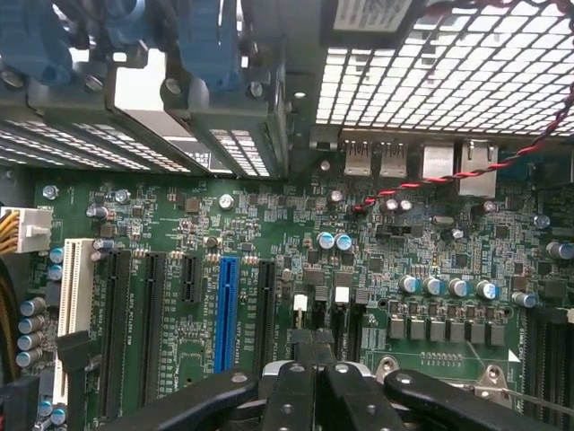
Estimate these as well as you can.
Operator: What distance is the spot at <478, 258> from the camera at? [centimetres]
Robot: 19.0 centimetres, roughly.
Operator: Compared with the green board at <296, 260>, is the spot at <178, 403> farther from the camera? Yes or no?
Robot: no
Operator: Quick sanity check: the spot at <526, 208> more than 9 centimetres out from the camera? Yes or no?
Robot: yes
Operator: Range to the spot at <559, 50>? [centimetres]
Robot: Close to 8.6 centimetres.
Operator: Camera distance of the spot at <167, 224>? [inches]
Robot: Estimated at 7.7 inches.
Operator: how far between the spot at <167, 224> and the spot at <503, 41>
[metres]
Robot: ~0.170 metres
